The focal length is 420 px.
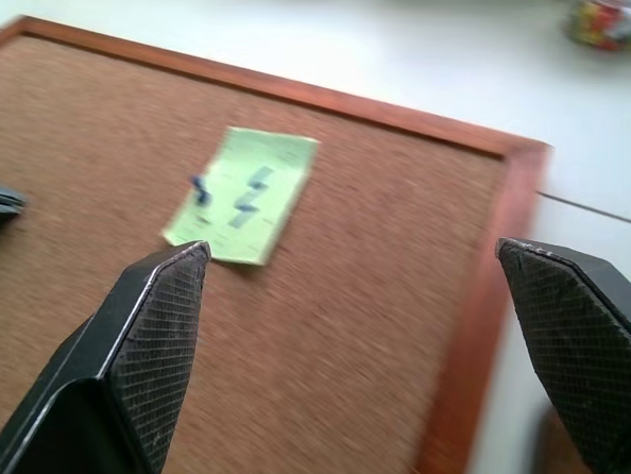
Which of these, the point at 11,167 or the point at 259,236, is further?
the point at 11,167

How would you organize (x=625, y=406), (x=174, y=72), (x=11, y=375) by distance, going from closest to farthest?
(x=625, y=406)
(x=11, y=375)
(x=174, y=72)

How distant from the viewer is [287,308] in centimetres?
17.4

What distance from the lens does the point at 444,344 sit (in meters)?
0.159

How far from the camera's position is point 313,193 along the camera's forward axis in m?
0.212

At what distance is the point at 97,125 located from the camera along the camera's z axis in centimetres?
26.2

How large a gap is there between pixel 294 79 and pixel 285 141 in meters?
0.066

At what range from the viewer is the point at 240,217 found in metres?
0.206

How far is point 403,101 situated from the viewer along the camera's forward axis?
10.09 inches

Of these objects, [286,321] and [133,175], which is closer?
[286,321]

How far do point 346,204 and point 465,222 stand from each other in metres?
0.056

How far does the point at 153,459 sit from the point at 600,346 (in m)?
0.074

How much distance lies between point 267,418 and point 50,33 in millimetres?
366

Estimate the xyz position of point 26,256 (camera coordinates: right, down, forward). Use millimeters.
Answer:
(-143, 10, 202)

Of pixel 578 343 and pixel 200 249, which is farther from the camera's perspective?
pixel 200 249

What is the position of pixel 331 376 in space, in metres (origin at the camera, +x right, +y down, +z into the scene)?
(0.006, 0.052, 0.155)

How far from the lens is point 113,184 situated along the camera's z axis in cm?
22.9

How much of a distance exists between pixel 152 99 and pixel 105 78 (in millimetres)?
52

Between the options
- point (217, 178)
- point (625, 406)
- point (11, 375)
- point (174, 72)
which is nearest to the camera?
point (625, 406)

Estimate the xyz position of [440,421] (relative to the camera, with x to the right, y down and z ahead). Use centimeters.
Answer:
(4.3, 6.4, 14.3)

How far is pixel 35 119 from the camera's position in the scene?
27.2 cm

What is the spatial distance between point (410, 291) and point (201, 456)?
0.327ft

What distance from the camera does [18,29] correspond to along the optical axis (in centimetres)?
35.0
